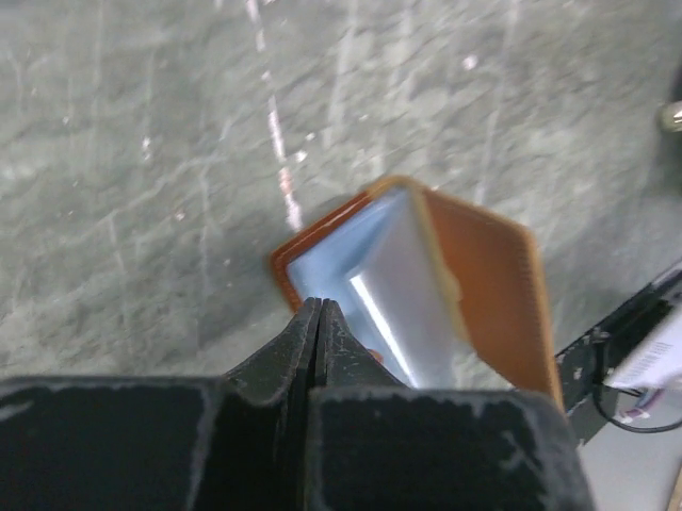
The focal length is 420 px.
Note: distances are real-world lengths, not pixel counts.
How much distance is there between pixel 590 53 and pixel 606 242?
0.152 meters

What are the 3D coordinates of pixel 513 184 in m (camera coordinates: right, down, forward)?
(0.107, -0.045, 0.257)

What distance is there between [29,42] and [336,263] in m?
0.129

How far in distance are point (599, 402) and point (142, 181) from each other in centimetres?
43.0

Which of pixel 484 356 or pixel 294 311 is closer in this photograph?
pixel 294 311

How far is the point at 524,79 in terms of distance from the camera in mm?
243

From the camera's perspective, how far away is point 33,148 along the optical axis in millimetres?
122

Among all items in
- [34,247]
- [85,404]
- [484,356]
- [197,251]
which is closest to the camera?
[85,404]

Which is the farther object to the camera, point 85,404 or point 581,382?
point 581,382

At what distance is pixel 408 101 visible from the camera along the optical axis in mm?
197

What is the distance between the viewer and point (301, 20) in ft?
0.525

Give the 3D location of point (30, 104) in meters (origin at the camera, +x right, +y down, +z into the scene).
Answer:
(-0.090, -0.044, 0.119)

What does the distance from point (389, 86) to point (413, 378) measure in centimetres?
15.1

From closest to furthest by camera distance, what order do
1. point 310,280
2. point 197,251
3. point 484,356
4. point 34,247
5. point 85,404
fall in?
point 85,404 < point 34,247 < point 197,251 < point 310,280 < point 484,356

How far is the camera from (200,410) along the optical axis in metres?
0.034

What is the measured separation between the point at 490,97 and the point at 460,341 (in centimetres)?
14.3

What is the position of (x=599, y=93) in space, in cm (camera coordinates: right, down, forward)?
(18.5, -11.8, 29.4)

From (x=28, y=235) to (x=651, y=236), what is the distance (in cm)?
48.3

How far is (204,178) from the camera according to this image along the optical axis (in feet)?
0.496

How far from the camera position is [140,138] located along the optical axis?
0.137m

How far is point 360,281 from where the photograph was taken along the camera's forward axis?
19.5cm

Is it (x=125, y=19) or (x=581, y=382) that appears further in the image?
(x=581, y=382)

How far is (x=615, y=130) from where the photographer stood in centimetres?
31.8
